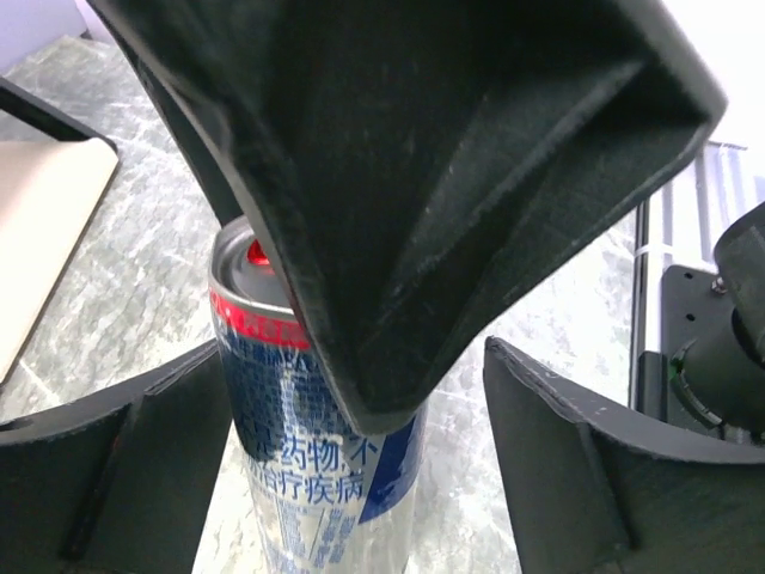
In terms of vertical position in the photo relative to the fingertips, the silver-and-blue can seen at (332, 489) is further down.
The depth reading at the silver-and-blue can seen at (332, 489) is 4 inches.
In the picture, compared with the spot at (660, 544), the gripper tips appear higher.
